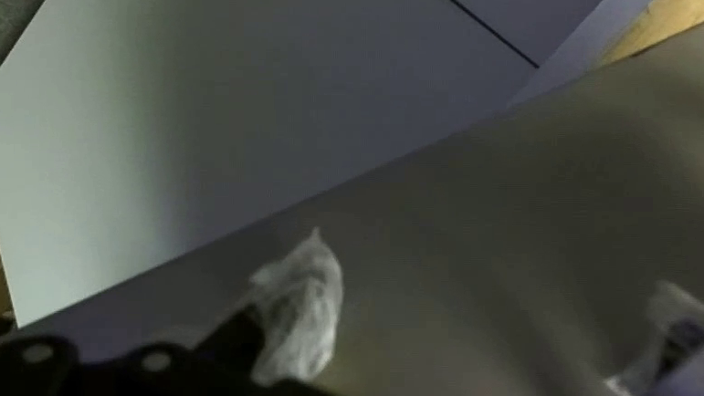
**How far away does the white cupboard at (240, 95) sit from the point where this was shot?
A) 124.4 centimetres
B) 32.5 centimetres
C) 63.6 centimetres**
C

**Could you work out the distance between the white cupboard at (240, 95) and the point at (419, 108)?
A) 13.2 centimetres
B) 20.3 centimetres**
B

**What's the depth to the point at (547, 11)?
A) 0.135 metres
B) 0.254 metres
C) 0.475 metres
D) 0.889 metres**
C

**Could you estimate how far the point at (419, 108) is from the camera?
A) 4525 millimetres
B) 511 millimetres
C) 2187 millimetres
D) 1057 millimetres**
B

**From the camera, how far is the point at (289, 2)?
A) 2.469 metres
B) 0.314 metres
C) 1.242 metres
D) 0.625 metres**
D

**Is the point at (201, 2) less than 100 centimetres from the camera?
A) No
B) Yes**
B

